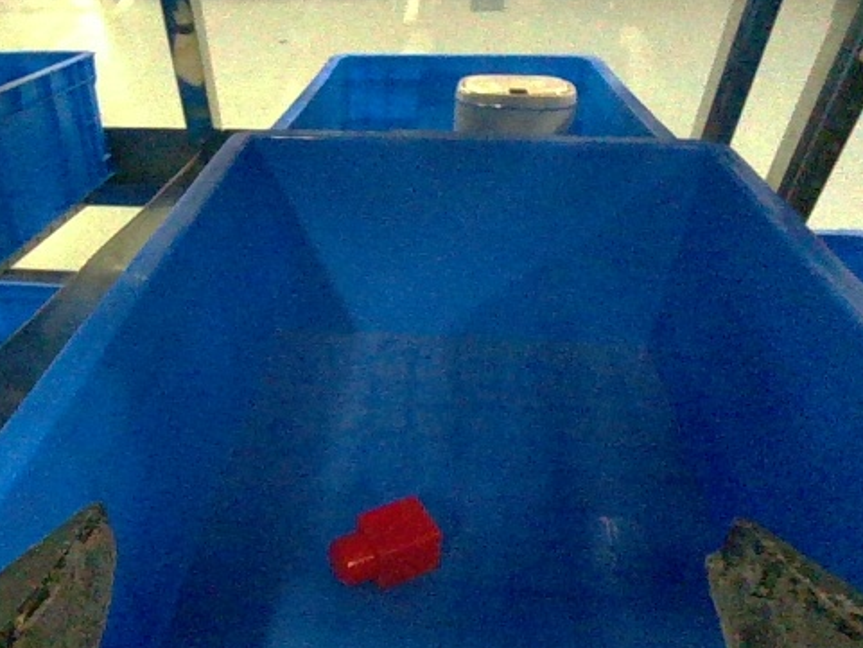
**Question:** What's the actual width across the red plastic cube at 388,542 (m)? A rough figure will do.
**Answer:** 0.04 m

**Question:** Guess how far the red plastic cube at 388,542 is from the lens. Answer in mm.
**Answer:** 394 mm

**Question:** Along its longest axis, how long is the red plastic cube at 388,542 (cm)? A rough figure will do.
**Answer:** 6 cm

